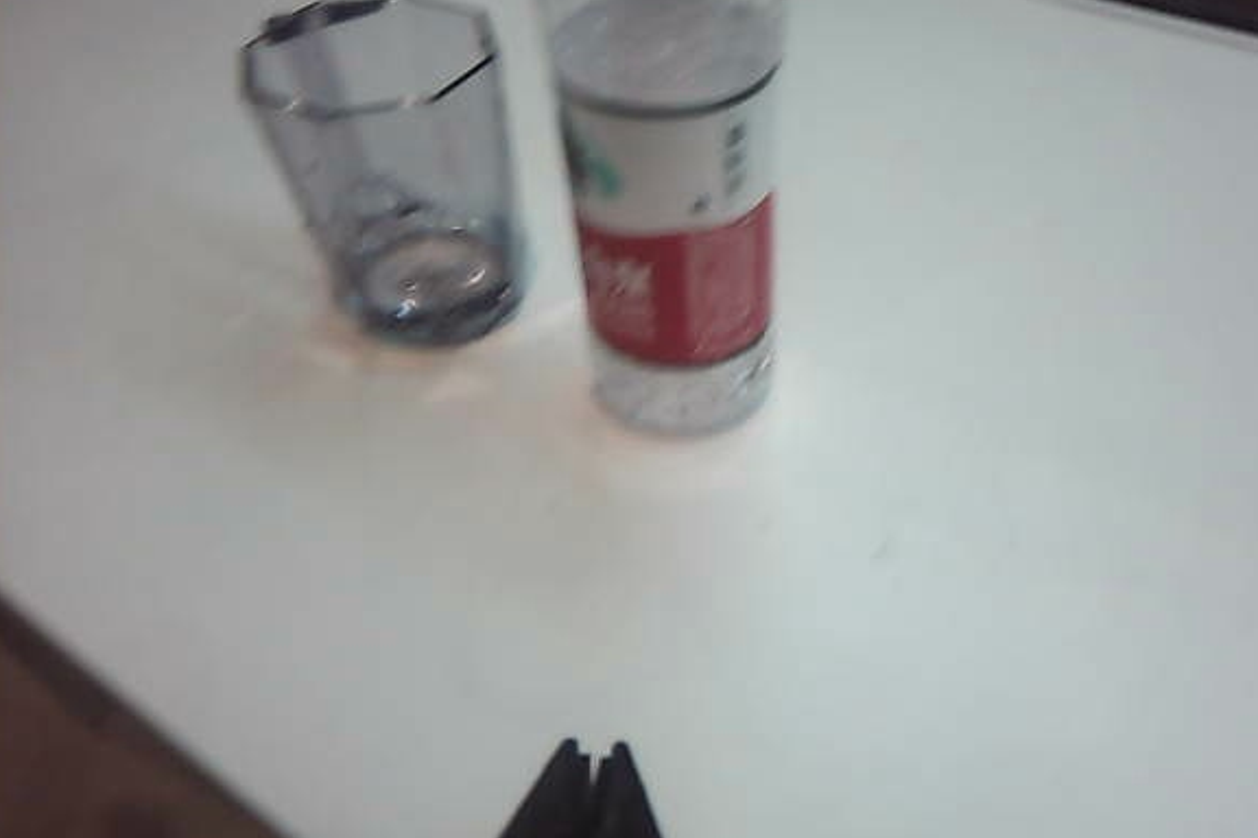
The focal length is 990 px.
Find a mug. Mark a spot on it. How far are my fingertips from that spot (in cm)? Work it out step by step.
Where the fingertips would meet: pixel (596, 784), depth ≈ 9.6 cm
Mug: pixel (405, 175), depth ≈ 30.6 cm
Ahead = object depth − fingertip depth = 30.6 − 9.6 = 21.0 cm
Right of the fingertips ≈ -7.9 cm
Down from the fingertips ≈ -10.6 cm
Total distance = √(ahead² + right² + down²) = √(21.0² + (-7.9)² + (-10.6)²) = 24.8 cm
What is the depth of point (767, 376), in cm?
33.1
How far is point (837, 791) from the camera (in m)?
0.244
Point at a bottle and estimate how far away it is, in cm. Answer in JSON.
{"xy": [671, 206], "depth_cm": 25.7}
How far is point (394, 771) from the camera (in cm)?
25.1
